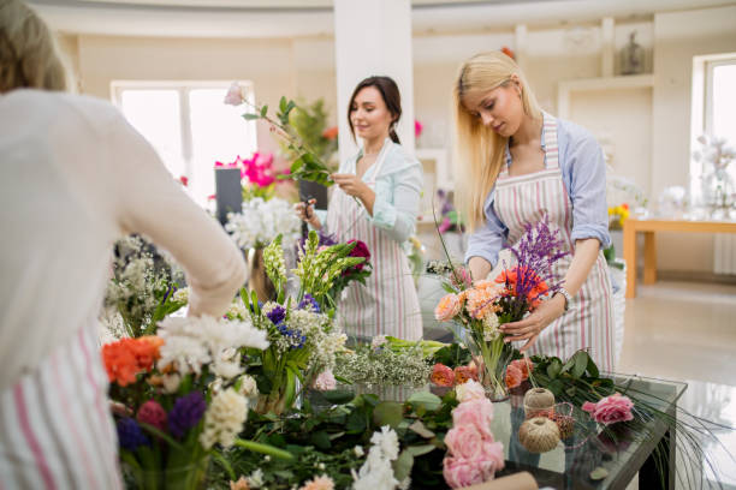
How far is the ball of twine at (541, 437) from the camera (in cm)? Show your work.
Endpoints: (518, 435), (560, 435)
Physical size: about 7.9 cm
Size in pixels = 560 - 518 = 42 px
Focal length: about 610 px
Depth = focal length * physical size / size in pixels = 610 * 7.9 / 42 = 114.7 cm
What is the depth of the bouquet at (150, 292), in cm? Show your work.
Endpoints: (137, 235), (137, 336)
Physical size: about 22.1 cm
Size in pixels = 336 - 235 = 101 px
Depth = focal length * physical size / size in pixels = 610 * 22.1 / 101 = 133.5 cm
